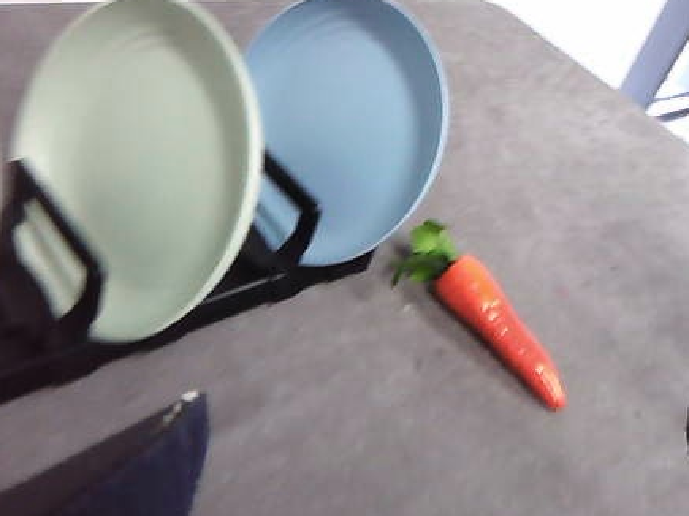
[request] From the wrist camera, does the carrot located at (468,290) show up left or right of the gripper? Tell me briefly.
[reply] Looks like right.
[request] how far is the rack located at (18,350) away from the gripper tips
[meters] Tell me briefly.
[reply] Close to 0.37 meters.
[request] How far ahead, along the approach direction, is the carrot located at (468,290) from the gripper fingers (meters)? Tell me briefly.
[reply] The carrot located at (468,290): 0.39 meters.
